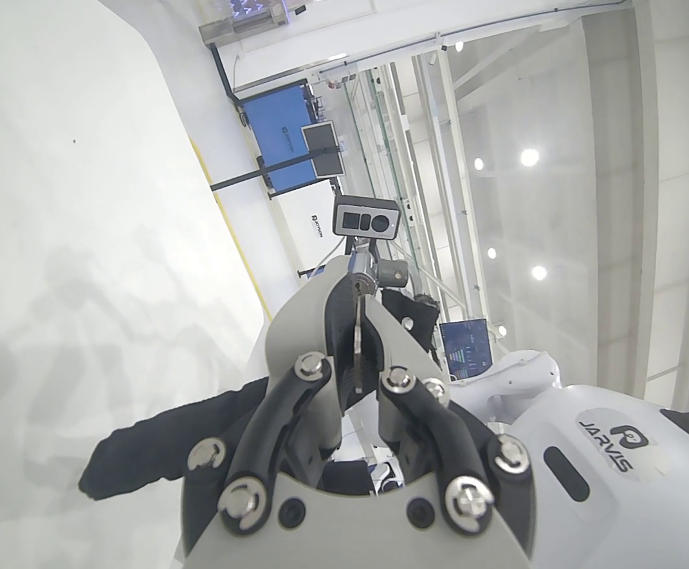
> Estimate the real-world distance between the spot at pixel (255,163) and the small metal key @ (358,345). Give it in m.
4.9 m
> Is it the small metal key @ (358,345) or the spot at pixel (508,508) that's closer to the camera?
the spot at pixel (508,508)
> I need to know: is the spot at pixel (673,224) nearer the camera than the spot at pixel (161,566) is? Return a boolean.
false
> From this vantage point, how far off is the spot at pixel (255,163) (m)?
4.5 m
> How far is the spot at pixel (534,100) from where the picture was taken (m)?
4.2 m
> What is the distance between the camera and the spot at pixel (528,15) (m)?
3.6 m
